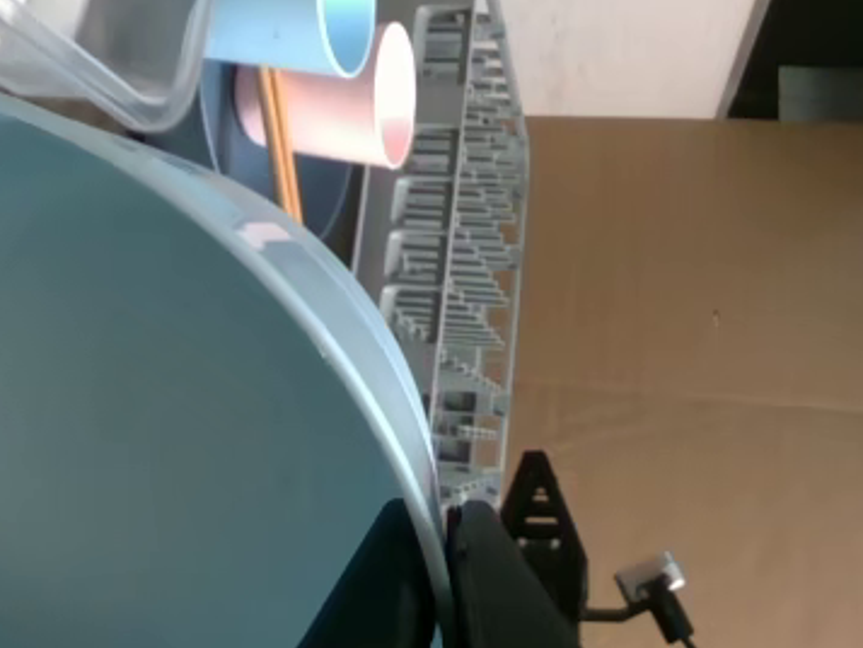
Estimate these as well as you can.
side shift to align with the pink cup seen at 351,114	Left by 3.9 cm.
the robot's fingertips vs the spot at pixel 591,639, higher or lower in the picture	Higher.
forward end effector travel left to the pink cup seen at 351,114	31.6 cm.
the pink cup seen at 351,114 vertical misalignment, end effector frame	Down by 3.5 cm.
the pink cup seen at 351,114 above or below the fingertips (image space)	Above.
